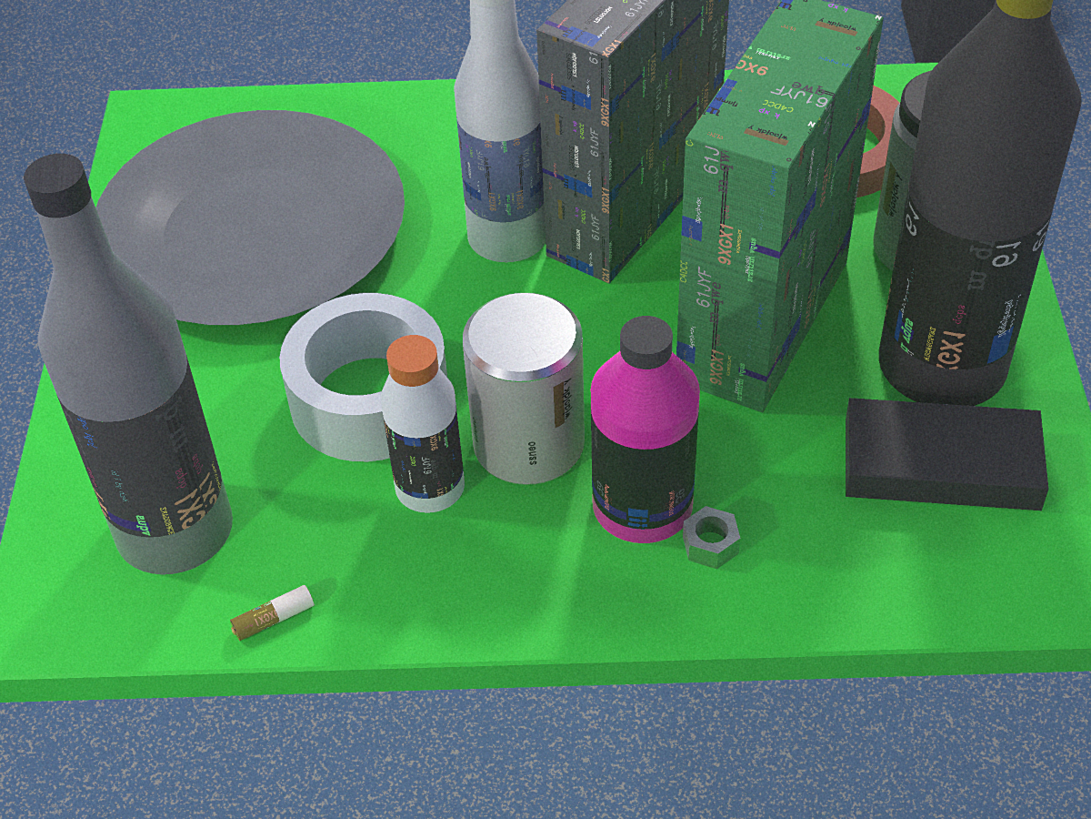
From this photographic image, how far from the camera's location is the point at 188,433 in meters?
0.973

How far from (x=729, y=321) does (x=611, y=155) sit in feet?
0.465

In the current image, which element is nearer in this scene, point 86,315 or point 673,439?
point 86,315

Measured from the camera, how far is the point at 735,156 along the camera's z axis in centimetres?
96.3

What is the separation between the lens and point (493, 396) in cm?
101.8

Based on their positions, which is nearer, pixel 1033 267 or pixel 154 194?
pixel 1033 267

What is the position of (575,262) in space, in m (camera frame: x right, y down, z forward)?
(0.022, -0.106, 1.204)

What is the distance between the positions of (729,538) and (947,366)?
19.0 centimetres

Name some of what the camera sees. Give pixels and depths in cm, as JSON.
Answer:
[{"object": "bottle", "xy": [125, 386], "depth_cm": 91.3}, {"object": "battery", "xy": [271, 612], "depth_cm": 100.9}]

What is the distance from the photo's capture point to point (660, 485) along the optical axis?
100.6 cm

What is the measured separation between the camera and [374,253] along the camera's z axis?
120.0cm

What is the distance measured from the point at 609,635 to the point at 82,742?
1.119 metres

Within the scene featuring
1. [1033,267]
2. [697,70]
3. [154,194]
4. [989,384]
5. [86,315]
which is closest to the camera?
[86,315]

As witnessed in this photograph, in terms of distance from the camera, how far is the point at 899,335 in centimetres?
109.2

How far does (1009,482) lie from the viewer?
41.01 inches

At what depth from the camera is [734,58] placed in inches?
106.66

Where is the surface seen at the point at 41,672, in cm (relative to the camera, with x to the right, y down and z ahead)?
(-30.4, 15.9, 100.2)

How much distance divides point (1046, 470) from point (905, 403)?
99 millimetres
